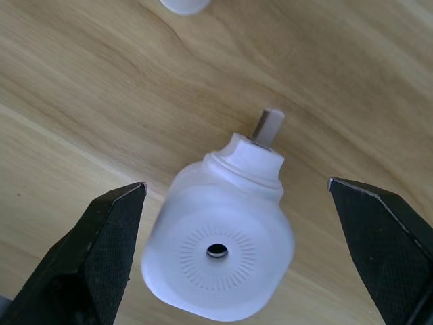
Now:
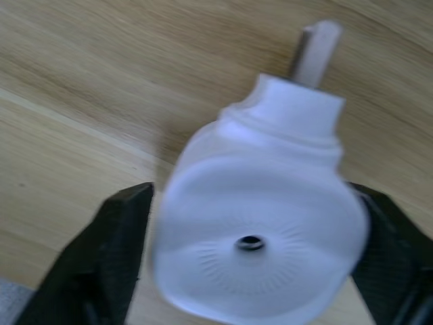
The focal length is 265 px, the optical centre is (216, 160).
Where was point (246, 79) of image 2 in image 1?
[212, 132]
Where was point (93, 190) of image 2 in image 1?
[80, 204]
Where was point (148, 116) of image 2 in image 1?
[136, 150]
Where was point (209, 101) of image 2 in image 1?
[184, 145]
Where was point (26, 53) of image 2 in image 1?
[50, 93]
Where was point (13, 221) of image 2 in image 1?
[2, 225]
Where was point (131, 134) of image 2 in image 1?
[121, 162]
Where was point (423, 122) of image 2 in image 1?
[333, 176]
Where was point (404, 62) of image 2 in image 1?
[319, 134]
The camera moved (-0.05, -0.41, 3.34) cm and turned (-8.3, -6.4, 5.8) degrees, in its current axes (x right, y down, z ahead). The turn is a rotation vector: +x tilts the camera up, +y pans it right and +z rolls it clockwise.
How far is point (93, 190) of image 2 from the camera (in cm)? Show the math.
In image 1: (80, 204)
Lens distortion: small
With the camera's turn undone = (80, 204) rotated by (8.3, 6.4, -5.8) degrees = (120, 175)
Shift in x = 120 - 93 = 27 px
Pixels from centre = 120 - 216 = -96 px
Depth = (focal length · move right - pixels from centre · move ahead) / shift = (265 · (-0.05) - (-96) · 3.34) / 27 = (-13.25 - (-320.64)) / 27 = 307.39 / 27 = 11.4 cm
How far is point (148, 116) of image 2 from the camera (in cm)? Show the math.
In image 1: (136, 150)
Lens distortion: small
With the camera's turn undone = (136, 150) rotated by (8.3, 6.4, -5.8) degrees = (164, 119)
Shift in x = 164 - 148 = 16 px
Pixels from centre = 164 - 216 = -52 px
Depth = (focal length · move right - pixels from centre · move ahead) / shift = (265 · (-0.05) - (-52) · 3.34) / 16 = (-13.25 - (-173.68)) / 16 = 160.43 / 16 = 10.0 cm
